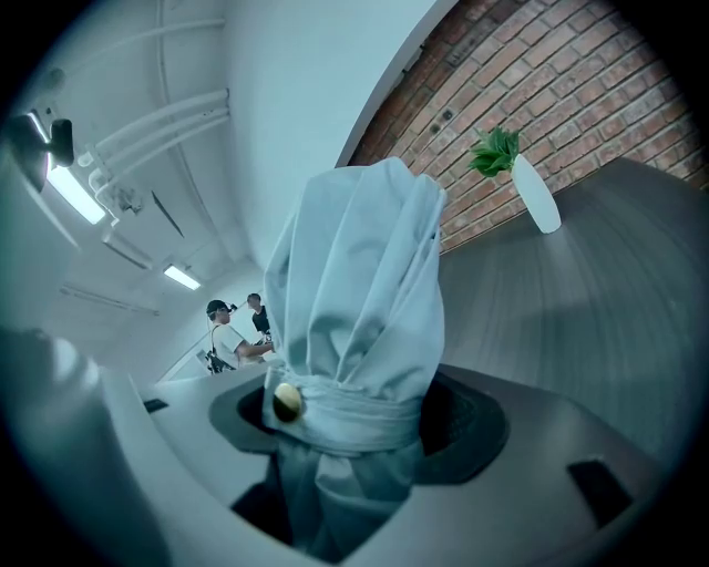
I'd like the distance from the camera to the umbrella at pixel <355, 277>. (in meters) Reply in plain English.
About 0.08 metres from the camera.
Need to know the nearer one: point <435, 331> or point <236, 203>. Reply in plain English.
Point <435, 331>.
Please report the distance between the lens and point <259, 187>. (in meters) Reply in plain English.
I'd estimate 1.37 metres.
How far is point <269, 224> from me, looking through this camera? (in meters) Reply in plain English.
It's 1.75 metres away.
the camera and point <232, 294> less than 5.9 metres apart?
Yes.
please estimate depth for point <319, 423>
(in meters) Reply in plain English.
Around 0.06 metres.
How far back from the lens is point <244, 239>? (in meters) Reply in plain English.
About 3.41 metres.
